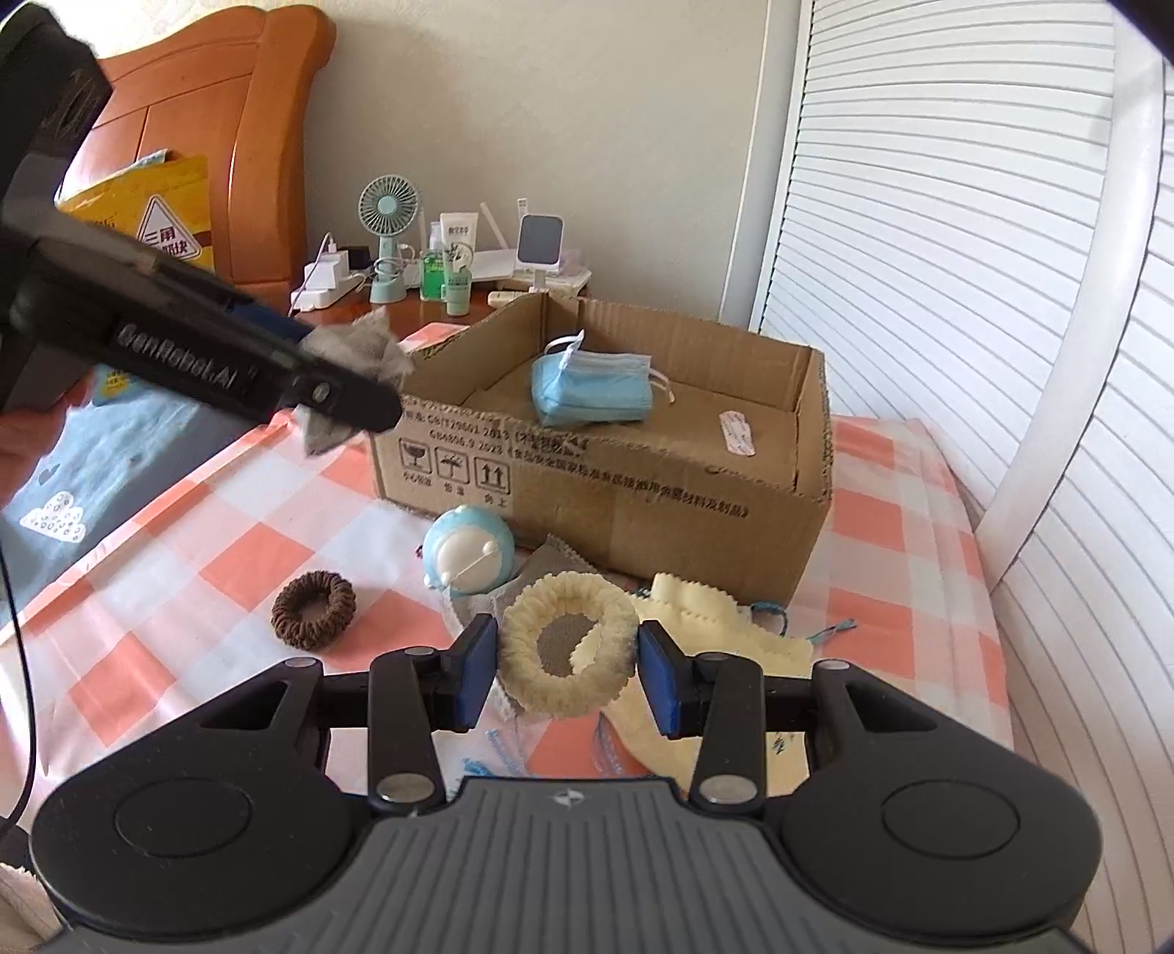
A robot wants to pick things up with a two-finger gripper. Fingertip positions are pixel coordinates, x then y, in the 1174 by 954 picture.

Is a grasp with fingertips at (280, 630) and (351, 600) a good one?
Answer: No

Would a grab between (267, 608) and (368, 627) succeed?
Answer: Yes

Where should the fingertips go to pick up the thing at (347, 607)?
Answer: [[257, 638], [376, 592]]

